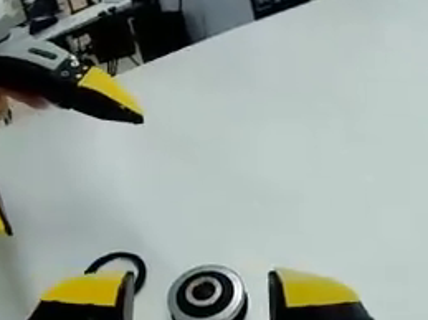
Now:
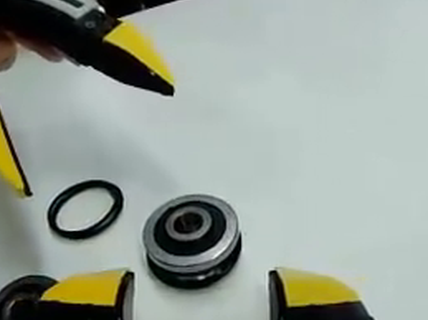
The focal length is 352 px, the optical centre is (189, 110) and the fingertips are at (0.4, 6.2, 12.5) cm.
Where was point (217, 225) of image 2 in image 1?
[227, 290]
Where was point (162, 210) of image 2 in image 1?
[182, 279]
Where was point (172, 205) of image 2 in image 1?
[190, 275]
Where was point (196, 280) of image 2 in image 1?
out of view
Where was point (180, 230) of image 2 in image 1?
[198, 296]
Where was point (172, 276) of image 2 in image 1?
out of view
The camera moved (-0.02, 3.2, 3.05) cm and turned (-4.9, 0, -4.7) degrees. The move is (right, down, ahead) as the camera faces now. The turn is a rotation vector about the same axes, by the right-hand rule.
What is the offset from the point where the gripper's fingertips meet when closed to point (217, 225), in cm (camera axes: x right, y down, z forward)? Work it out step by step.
Match in image 1: (227, 290)
Lens distortion: too large to triangulate
Depth by eye ≈ 14.3 cm
Right of the camera ≈ 1.2 cm
Down from the camera ≈ 4.9 cm
Offset = (right, down, depth) - fingertips = (1.2, 4.9, 14.3) - (0.4, 6.2, 12.5) = (0.8, -1.3, 1.8) cm
Would the fingertips close on that exact spot? no
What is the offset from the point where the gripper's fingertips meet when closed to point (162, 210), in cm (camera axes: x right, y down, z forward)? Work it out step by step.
Match in image 1: (182, 279)
Lens distortion: too large to triangulate
Depth by eye ≈ 15.7 cm
Right of the camera = (x - centre x) * depth / focal length = (162 - 189) * 15.7 / 352 = -1.2 cm
Down from the camera = (y - centre y) * depth / focal length = (210 - 110) * 15.7 / 352 = 4.5 cm
Offset = (right, down, depth) - fingertips = (-1.2, 4.5, 15.7) - (0.4, 6.2, 12.5) = (-1.6, -1.7, 3.2) cm
Would the fingertips close on that exact spot? no
